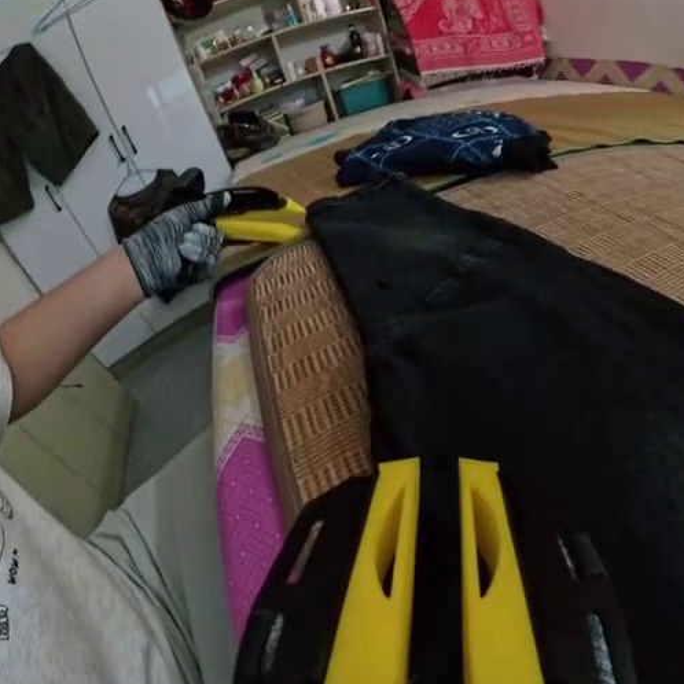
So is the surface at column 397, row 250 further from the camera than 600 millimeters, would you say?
no
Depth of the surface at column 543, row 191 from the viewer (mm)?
About 485 millimeters.
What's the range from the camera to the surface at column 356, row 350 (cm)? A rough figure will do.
Approximately 33 centimeters.
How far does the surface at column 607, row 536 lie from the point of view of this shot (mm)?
About 133 millimeters.
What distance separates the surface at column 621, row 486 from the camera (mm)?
It's about 148 millimeters away.
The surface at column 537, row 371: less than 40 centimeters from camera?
yes
